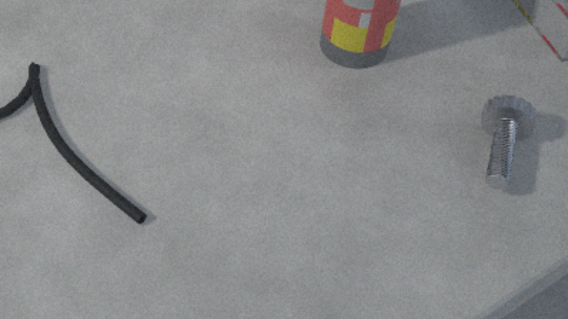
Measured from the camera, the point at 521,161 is 45.6 cm away.
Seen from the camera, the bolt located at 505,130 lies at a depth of 44.4 cm.
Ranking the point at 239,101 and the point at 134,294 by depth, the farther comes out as the point at 239,101.
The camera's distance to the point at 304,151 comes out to 44.5 cm.
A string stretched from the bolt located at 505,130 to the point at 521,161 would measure 2.4 cm.
